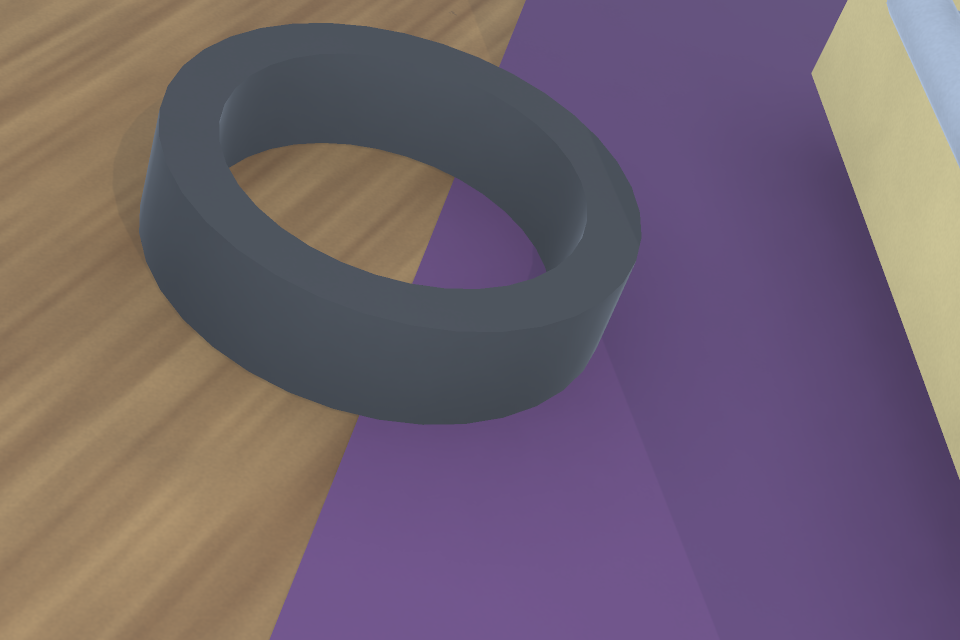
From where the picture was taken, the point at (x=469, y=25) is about 17 inches away.
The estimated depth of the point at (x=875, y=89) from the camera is 15 inches.
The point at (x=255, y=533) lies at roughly 11 inches from the camera.
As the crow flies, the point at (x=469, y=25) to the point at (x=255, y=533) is 8 inches.
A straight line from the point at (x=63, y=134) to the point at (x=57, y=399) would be 3 inches long.
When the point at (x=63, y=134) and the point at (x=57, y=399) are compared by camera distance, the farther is the point at (x=63, y=134).
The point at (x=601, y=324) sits 13 inches from the camera.
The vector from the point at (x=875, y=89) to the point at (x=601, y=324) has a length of 4 inches.
